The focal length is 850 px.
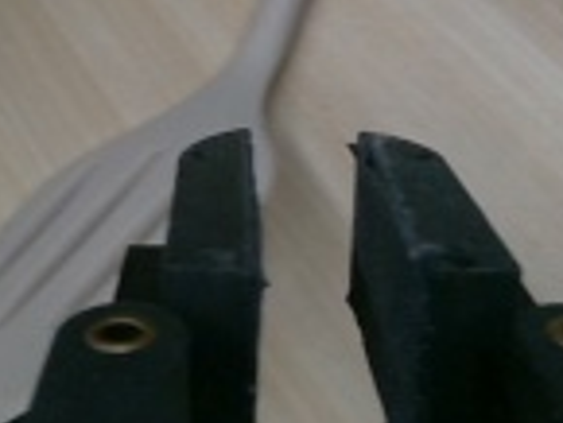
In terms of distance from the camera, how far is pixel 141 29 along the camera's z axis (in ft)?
0.812

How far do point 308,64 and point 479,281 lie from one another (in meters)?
0.167

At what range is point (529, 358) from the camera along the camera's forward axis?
0.233 feet

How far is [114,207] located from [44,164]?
1.37 inches

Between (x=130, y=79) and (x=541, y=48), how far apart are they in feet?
0.376

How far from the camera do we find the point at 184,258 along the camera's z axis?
0.257 feet

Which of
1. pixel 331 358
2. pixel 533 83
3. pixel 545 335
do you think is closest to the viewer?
pixel 545 335

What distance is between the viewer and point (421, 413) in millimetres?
80

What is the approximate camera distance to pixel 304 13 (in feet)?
0.795

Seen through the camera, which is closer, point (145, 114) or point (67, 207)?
point (67, 207)

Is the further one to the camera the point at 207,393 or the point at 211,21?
the point at 211,21

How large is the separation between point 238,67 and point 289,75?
0.016 m

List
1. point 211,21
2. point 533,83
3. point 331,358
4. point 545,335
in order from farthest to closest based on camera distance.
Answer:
point 211,21, point 533,83, point 331,358, point 545,335

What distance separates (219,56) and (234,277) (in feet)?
0.564

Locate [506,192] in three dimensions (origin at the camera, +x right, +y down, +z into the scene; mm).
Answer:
(56, -5, 214)

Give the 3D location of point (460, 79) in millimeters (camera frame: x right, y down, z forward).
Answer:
(48, -36, 227)

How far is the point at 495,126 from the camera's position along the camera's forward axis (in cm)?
22.1

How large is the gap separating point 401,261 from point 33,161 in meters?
0.174

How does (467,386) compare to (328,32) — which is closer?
(467,386)

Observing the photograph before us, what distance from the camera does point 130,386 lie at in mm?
66

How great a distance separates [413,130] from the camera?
224 mm

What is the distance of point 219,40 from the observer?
0.795 feet

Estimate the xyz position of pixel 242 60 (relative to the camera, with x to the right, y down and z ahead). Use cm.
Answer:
(-1.1, -4.1, 22.8)
